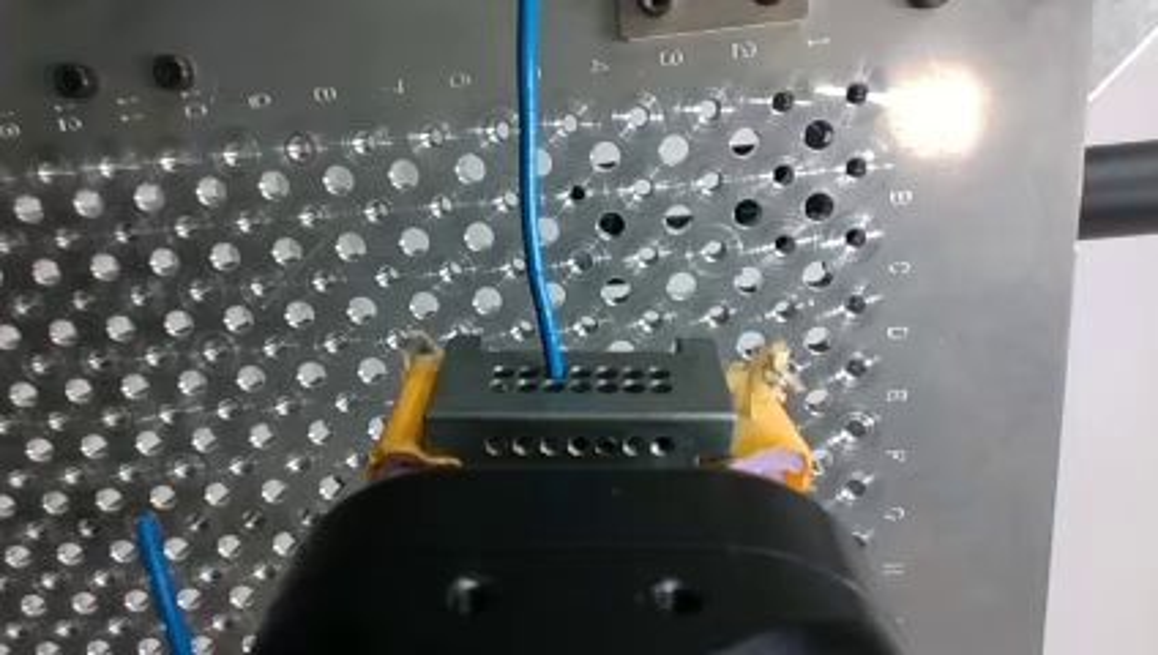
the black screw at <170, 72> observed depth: 241 mm
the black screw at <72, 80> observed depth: 245 mm
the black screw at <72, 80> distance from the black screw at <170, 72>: 32 mm
